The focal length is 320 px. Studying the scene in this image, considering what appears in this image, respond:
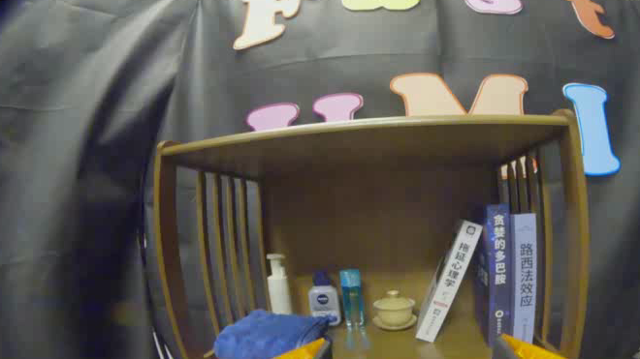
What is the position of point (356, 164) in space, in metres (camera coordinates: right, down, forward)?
(0.065, -0.032, 0.575)

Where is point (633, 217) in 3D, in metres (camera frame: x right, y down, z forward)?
(0.809, 0.081, 0.525)

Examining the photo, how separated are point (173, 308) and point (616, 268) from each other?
3.234 feet

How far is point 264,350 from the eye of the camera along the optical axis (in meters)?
0.398

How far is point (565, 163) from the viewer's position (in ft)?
0.979

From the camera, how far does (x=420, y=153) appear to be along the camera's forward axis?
482 millimetres

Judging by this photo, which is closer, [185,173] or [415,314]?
[415,314]

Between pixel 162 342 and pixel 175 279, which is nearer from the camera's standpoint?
pixel 175 279

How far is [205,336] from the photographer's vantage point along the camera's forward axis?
2.443ft

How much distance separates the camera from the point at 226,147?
1.324 feet

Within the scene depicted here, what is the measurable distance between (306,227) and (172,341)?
546 millimetres

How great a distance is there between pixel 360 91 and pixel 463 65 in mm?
276

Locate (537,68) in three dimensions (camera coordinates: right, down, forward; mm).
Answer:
(550, -380, 667)

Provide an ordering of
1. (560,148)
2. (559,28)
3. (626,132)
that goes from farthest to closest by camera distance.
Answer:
(559,28) > (626,132) > (560,148)

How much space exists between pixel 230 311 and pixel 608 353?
3.425 feet

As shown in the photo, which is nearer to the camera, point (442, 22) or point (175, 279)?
point (175, 279)

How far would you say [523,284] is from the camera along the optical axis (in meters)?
0.356

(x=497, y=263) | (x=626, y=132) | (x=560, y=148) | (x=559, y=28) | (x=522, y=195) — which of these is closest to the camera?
(x=560, y=148)

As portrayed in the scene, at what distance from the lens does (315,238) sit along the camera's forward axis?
2.275ft

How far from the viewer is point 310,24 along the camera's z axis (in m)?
0.851

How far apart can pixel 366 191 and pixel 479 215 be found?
26.8cm

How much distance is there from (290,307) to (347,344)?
0.171m

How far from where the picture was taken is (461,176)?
0.632 meters
